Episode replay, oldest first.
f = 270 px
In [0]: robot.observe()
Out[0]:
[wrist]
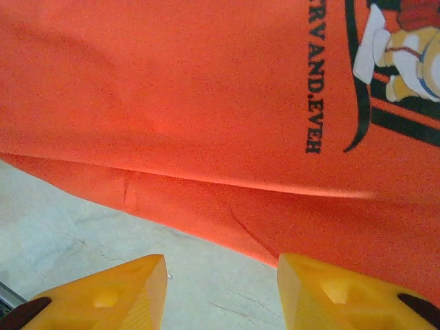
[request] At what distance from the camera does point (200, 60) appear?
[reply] 11.7 centimetres
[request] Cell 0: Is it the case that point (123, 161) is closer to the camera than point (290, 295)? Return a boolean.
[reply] false
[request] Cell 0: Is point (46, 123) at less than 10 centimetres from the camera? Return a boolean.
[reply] false
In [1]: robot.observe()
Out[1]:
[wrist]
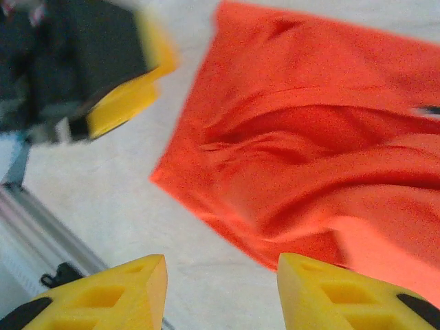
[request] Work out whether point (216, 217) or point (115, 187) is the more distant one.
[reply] point (115, 187)
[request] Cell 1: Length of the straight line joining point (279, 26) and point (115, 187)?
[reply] 26.2 centimetres
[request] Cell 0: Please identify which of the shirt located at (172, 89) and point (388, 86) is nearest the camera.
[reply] point (388, 86)
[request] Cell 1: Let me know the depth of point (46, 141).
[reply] 16.6 centimetres
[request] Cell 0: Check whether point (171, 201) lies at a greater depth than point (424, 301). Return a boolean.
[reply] true
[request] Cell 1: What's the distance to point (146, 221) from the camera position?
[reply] 32.4 centimetres
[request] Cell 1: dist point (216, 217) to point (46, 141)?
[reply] 16.2 centimetres
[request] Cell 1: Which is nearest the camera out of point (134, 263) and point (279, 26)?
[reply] point (134, 263)
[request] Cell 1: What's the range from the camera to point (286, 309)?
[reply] 8.2 centimetres
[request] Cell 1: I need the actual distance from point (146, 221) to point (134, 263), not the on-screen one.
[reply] 25.1 centimetres
